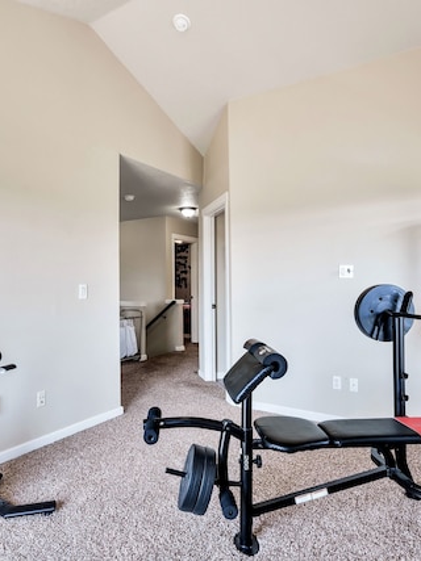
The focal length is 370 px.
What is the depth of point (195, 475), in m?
1.512
